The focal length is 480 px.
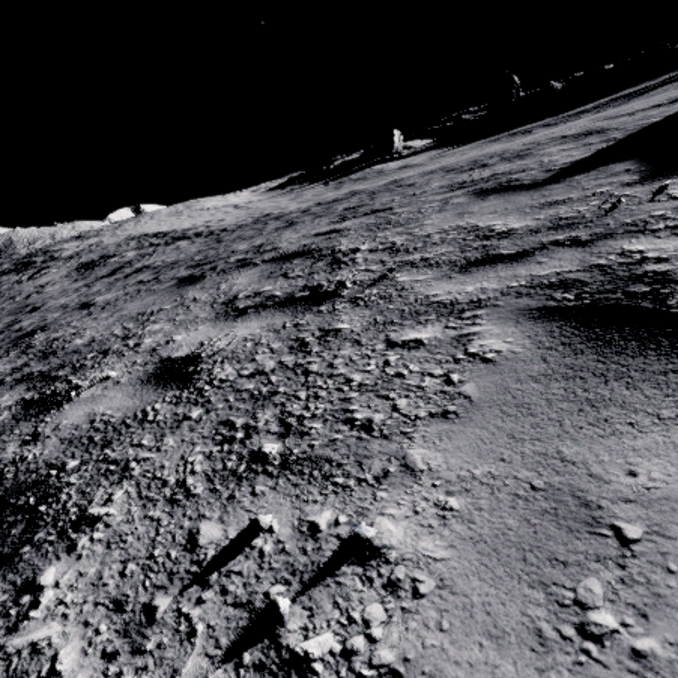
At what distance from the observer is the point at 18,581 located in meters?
1.41

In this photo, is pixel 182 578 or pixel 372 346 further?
pixel 372 346

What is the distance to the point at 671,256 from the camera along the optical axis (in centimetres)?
208

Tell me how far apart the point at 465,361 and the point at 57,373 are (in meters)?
3.20

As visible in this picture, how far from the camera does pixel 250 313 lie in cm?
355

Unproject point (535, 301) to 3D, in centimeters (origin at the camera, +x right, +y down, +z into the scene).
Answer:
(87, -17, 209)

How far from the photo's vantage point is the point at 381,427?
1.54 meters

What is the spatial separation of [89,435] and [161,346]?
1.24m

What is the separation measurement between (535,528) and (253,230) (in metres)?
12.3

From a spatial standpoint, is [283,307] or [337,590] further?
[283,307]

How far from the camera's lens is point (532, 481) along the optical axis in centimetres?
112

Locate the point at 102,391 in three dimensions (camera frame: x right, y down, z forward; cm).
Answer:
(-138, 30, 288)

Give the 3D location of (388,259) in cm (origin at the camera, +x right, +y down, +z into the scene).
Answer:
(40, -65, 381)

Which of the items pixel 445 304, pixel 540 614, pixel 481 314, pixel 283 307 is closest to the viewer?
pixel 540 614

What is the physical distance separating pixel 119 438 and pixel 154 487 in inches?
23.5

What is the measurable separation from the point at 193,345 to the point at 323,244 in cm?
279

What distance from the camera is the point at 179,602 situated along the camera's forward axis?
44.6 inches

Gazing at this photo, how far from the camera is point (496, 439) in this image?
4.26 feet

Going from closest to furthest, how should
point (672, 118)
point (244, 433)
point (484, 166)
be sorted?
point (244, 433) → point (672, 118) → point (484, 166)

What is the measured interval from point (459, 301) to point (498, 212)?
7.10 feet

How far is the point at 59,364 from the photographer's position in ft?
13.1

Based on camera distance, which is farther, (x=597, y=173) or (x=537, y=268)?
(x=597, y=173)

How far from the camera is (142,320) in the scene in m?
4.63
